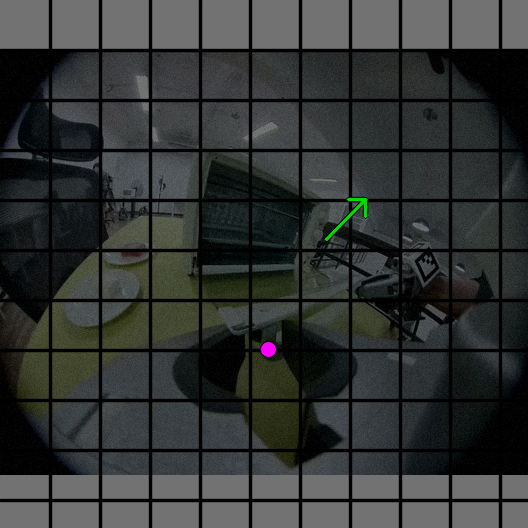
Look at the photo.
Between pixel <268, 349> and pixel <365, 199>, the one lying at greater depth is pixel <365, 199>.
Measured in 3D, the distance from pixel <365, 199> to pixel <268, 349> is 4.08 metres.
